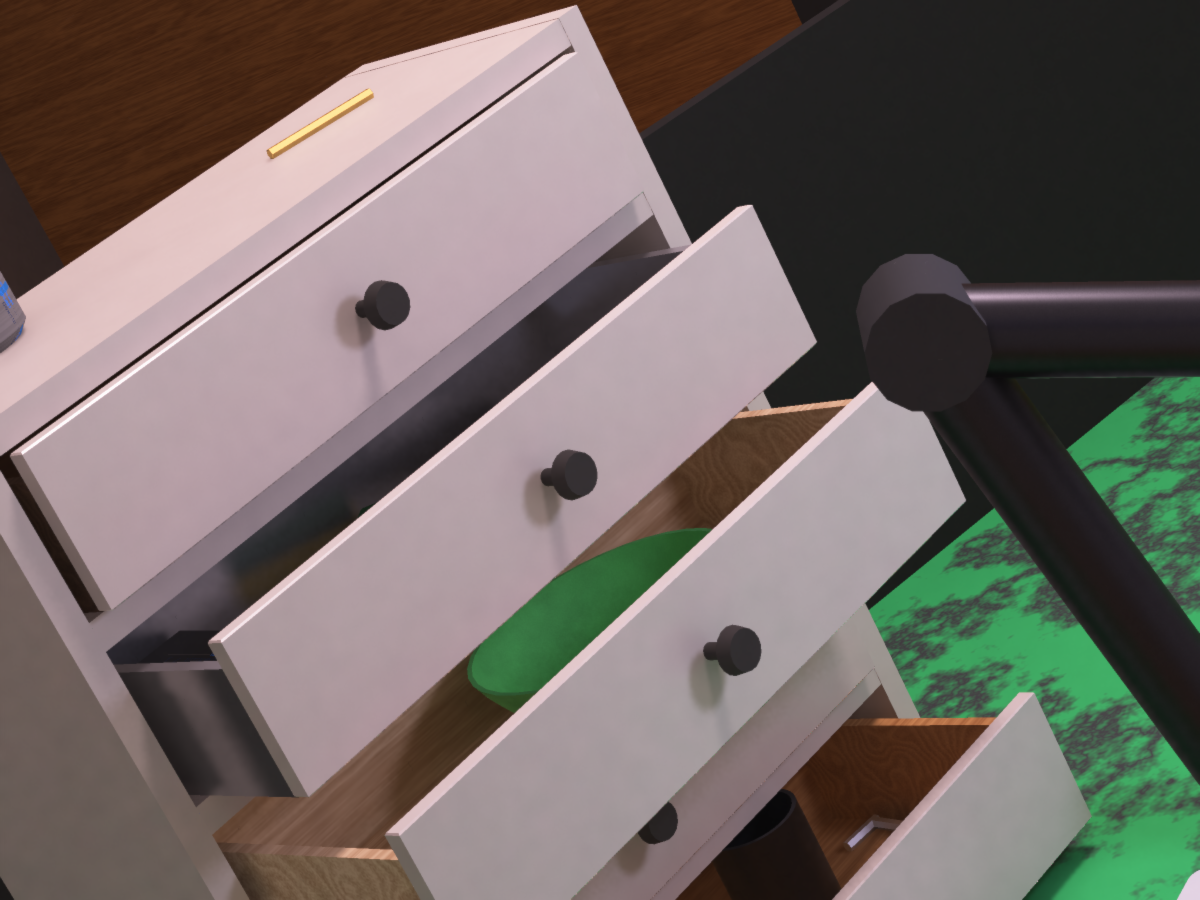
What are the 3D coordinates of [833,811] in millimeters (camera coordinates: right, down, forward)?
(159, 246, 1983)

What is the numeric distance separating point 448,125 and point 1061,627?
693mm

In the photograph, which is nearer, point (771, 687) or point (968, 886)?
point (771, 687)

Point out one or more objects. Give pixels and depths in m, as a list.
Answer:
- mug (777, 857): 1.812 m

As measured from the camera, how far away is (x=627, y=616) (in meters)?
1.564

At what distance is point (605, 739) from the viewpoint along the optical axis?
5.058 feet

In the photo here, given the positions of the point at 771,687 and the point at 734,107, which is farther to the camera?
the point at 734,107

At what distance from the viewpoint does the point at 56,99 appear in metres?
4.787

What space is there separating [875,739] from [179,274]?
0.595 m

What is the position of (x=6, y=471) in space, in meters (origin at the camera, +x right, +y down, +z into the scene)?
(-0.348, 0.013, 1.713)

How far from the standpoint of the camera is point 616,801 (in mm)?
1544

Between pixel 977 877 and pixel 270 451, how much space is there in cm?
51.3

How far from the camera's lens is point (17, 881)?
168.9 cm

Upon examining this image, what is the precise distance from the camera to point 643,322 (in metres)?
1.663

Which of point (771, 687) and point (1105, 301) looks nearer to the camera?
point (1105, 301)

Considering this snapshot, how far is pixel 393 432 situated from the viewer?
5.935 ft

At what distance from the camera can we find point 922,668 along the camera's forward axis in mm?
2183

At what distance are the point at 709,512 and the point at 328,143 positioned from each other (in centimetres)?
35.9
